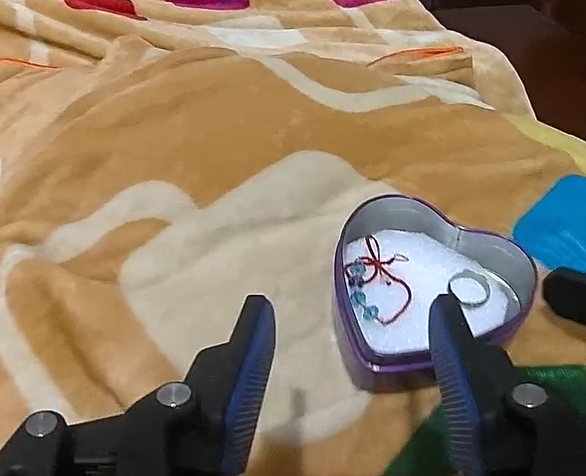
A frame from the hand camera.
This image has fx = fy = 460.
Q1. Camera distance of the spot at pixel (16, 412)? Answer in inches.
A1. The distance from the camera to the spot at pixel (16, 412) is 7.0 inches.

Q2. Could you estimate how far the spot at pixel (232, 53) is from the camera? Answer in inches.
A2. The distance from the camera to the spot at pixel (232, 53) comes out to 13.3 inches.

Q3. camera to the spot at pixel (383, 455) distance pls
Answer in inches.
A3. The spot at pixel (383, 455) has a depth from the camera of 7.1 inches.

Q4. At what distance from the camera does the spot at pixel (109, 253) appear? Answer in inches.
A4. The spot at pixel (109, 253) has a depth from the camera of 9.6 inches.

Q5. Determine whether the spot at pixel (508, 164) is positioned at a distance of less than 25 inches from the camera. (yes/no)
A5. yes

